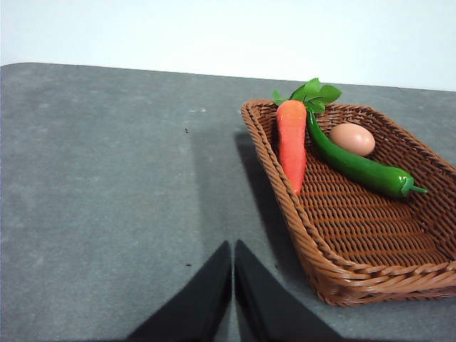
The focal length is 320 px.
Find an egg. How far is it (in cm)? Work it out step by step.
Position in the image: (350, 137)
Edges: (333, 128), (374, 148)
Apparent size = sqrt((374 - 333)^2 + (148 - 128)^2) = 46 px
True size: about 5.7 cm
Depth = focal length * true size / apparent size = 320 * 5.7 / 46 = 39.7 cm
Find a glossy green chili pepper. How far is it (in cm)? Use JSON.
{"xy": [390, 181], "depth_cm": 34.4}
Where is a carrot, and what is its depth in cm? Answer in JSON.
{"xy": [292, 110], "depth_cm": 38.5}
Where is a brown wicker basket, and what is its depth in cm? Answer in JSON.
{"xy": [369, 247], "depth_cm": 29.6}
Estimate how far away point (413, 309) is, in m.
0.258
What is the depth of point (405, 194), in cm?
34.4
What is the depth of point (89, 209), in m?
0.318
